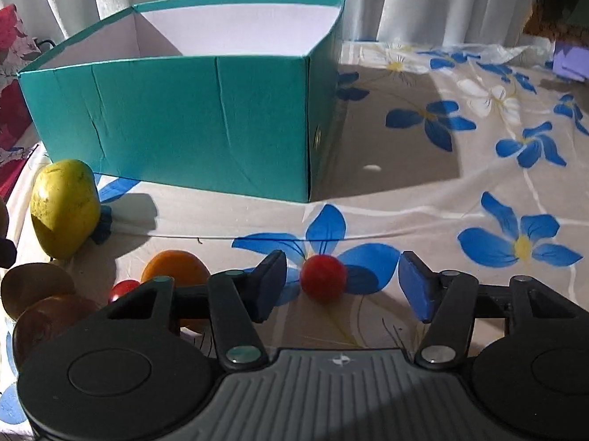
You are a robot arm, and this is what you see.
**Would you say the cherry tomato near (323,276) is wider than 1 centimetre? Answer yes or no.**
yes

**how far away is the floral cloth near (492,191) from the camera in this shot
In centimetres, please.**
26 centimetres

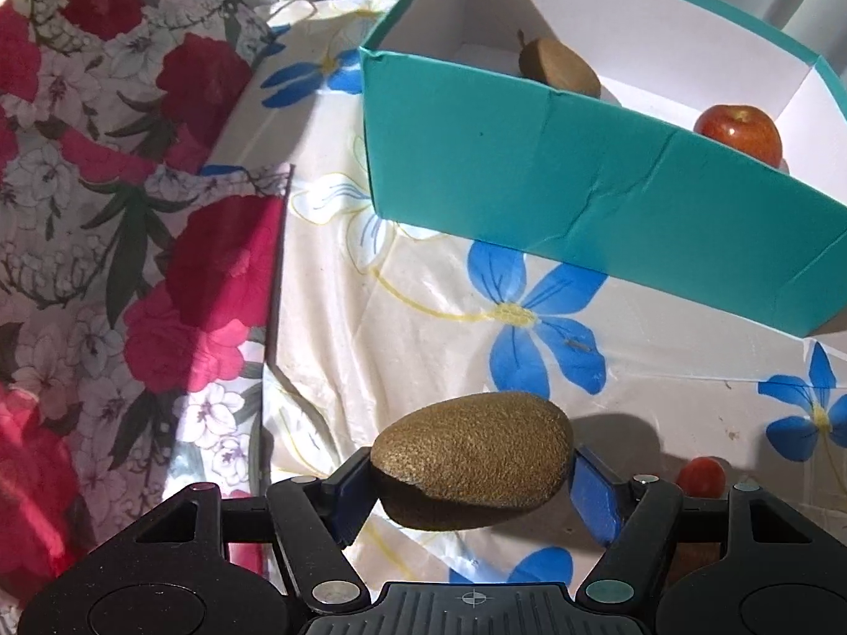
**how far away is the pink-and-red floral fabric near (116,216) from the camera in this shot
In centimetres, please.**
21 centimetres

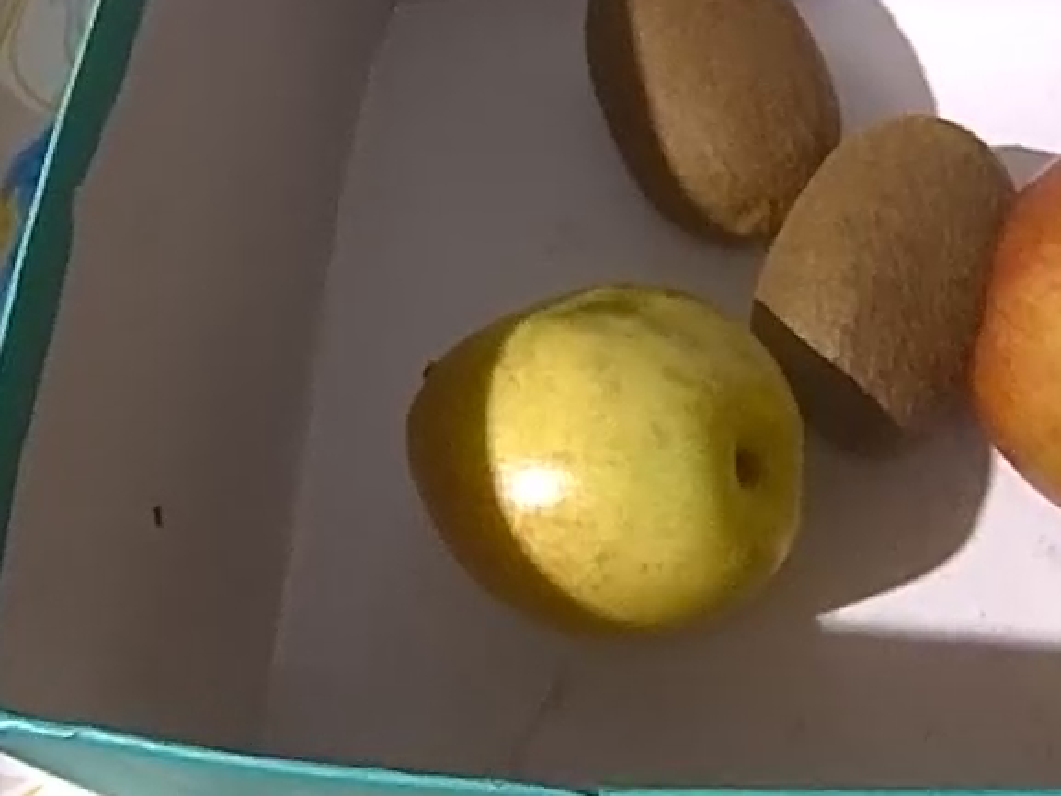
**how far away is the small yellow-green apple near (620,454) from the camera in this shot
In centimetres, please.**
20 centimetres

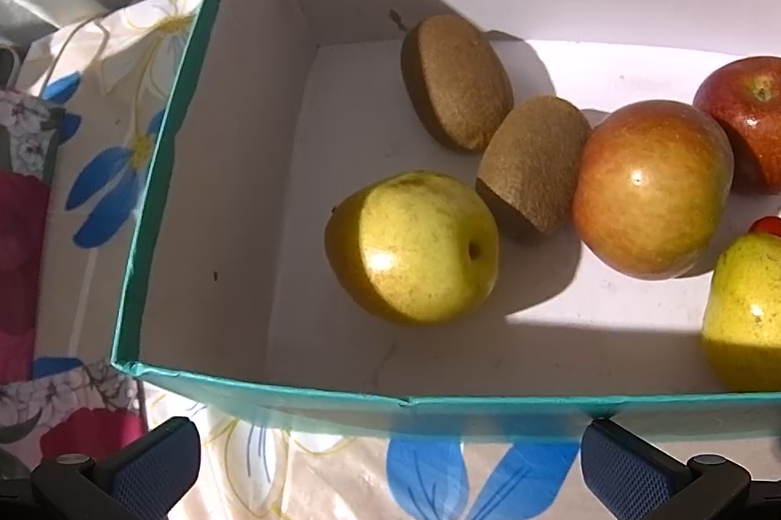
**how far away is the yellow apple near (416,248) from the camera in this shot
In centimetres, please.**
20 centimetres

